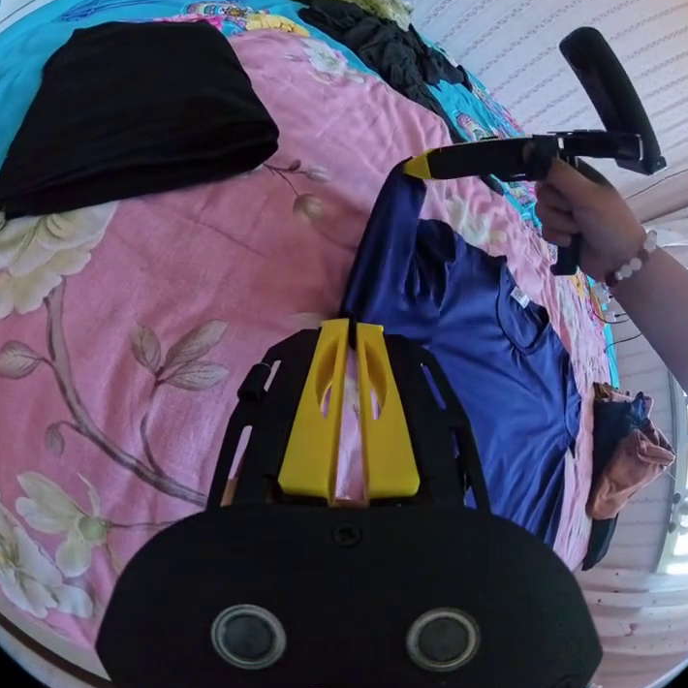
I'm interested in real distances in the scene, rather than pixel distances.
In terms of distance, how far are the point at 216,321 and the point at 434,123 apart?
527 millimetres

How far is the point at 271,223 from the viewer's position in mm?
214

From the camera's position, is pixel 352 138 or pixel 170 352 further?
pixel 352 138

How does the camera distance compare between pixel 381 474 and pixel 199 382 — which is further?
pixel 199 382

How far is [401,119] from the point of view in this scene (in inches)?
14.11

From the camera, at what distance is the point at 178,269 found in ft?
0.576

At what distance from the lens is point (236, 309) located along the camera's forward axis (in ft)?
0.628

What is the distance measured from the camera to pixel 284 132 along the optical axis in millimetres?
229

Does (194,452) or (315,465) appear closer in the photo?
(315,465)

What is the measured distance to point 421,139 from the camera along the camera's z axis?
0.364 meters

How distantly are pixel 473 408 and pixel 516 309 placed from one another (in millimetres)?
222

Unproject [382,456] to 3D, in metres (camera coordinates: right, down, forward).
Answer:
(0.010, 0.031, 0.070)

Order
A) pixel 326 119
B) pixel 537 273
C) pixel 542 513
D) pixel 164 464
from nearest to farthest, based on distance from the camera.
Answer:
pixel 164 464 → pixel 326 119 → pixel 542 513 → pixel 537 273

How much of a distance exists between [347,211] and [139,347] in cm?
22.1

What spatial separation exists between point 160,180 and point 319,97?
0.821ft

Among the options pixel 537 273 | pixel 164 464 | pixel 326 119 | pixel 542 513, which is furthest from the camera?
pixel 537 273

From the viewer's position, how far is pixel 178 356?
16.4cm

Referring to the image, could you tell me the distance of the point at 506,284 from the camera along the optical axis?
38.4 centimetres

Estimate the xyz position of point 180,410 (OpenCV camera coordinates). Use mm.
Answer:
(-104, 44, 155)

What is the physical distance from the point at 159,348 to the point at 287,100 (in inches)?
12.08

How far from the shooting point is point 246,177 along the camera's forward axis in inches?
8.16

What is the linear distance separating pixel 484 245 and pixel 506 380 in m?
0.218

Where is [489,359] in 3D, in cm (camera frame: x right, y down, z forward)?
(19.7, 2.4, 33.8)
